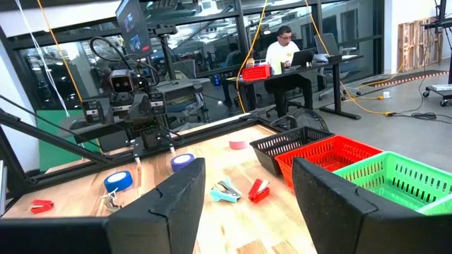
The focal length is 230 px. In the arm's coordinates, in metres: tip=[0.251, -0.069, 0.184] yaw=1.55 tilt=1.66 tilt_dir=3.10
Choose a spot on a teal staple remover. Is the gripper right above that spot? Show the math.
Teal staple remover: at (229, 195)
Where the gripper would land: below the image
Gap right in the image ≈ -0.047 m
Gap up in the image ≈ 0.276 m
Image right, in the arm's axes = (cos(yaw), sin(yaw)) = (cos(1.55), sin(1.55)) = (0.021, 1.000)
Image up, in the arm's axes = (-sin(yaw), cos(yaw)) = (-1.000, 0.021)
Move = gap right × image right + gap up × image up = -0.047 × (0.021, 1.000) + 0.276 × (-1.000, 0.021) = (-0.277, -0.041) m
New position = tip + move = (0.251, -0.069) + (-0.277, -0.041) = (-0.026, -0.110) m
Distance to move = √((-0.277)² + (-0.041)²) = 0.280 m
Lined up (within 0.02 m)? 0.280 ≥ 0.02, so no
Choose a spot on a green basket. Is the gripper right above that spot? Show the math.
Green basket: at (397, 177)
Where the gripper would land: below the image
Gap right in the image ≈ 0.223 m
Gap up in the image ≈ 0.219 m
Image right, in the arm's axes = (cos(yaw), sin(yaw)) = (cos(1.55), sin(1.55)) = (0.021, 1.000)
Image up, in the arm's axes = (-sin(yaw), cos(yaw)) = (-1.000, 0.021)
Move = gap right × image right + gap up × image up = 0.223 × (0.021, 1.000) + 0.219 × (-1.000, 0.021) = (-0.214, 0.228) m
New position = tip + move = (0.251, -0.069) + (-0.214, 0.228) = (0.037, 0.159) m
Distance to move = √((-0.214)² + 0.228²) = 0.313 m
Lined up (within 0.02 m)? 0.313 ≥ 0.02, so no
